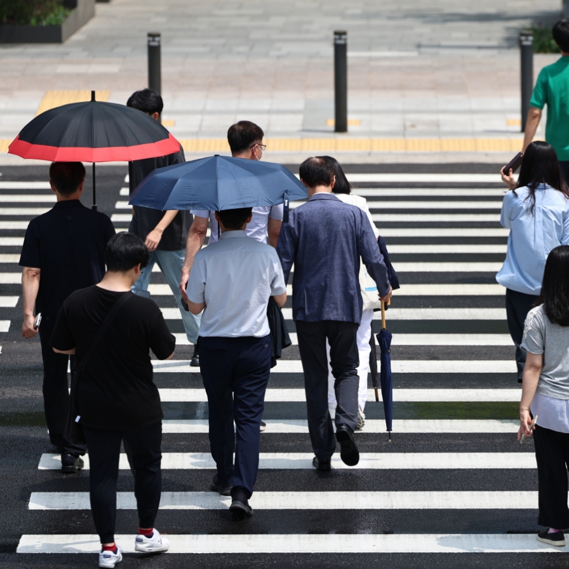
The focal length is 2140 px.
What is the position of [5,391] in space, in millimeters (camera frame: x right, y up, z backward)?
(-1893, -726, -14508)

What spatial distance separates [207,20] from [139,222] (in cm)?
3478

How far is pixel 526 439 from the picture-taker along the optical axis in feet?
42.9

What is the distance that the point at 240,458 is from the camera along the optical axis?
1061cm

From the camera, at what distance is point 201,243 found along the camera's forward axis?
12.8m

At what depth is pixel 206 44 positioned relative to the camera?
42.2 m

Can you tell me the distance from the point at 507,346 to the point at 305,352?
5.00m

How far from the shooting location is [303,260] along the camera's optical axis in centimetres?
1146

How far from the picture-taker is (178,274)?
15.1 m

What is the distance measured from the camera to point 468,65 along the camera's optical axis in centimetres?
3837

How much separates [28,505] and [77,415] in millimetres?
1570

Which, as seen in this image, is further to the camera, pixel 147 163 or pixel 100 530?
pixel 147 163

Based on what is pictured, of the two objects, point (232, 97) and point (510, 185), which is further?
point (232, 97)

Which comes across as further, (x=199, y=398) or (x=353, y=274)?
(x=199, y=398)

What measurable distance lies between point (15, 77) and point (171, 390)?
72.4ft

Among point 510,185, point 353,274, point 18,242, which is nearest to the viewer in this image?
point 353,274

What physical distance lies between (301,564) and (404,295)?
9133 millimetres

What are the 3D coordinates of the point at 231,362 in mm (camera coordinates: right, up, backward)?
(-262, -384, -10555)

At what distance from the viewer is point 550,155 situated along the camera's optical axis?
12.7 m

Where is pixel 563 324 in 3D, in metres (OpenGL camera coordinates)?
(1.26, -0.18, -9.67)

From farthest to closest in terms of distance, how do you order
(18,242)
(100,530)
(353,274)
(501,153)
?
1. (501,153)
2. (18,242)
3. (353,274)
4. (100,530)

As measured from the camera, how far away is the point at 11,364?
51.2 feet

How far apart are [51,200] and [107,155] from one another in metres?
13.2
